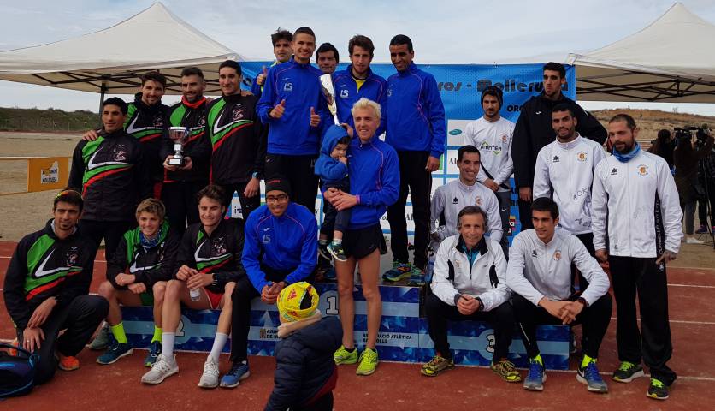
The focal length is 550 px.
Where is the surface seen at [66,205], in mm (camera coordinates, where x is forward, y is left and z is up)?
(4160, 2203, 3)

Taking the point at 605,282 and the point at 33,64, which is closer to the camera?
the point at 605,282

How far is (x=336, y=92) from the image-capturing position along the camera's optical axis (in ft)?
15.2

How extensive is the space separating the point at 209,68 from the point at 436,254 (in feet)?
17.5

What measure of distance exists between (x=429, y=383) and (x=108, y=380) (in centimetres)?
237

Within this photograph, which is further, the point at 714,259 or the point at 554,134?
the point at 714,259

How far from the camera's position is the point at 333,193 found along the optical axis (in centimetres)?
407

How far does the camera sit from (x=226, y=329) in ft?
13.7

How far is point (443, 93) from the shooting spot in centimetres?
734

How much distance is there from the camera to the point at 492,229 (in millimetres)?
4715

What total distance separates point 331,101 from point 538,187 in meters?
1.85

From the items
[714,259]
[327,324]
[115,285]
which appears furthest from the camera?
[714,259]

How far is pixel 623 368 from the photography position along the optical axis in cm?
409

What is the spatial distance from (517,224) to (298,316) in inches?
208

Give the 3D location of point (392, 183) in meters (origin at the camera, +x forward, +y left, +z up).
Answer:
(4.17, -0.27, 0.17)

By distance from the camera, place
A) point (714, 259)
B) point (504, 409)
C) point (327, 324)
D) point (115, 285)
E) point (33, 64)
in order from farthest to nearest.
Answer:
point (714, 259) > point (33, 64) > point (115, 285) > point (504, 409) > point (327, 324)

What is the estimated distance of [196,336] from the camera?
4680 mm

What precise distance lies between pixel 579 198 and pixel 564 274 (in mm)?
630

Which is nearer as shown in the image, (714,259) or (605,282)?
(605,282)

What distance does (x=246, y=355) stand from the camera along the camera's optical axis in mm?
4141

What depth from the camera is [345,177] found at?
4.11 metres

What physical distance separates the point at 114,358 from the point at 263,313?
1.23m

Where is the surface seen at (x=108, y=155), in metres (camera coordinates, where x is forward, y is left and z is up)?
(4.81, 2.18, 0.44)
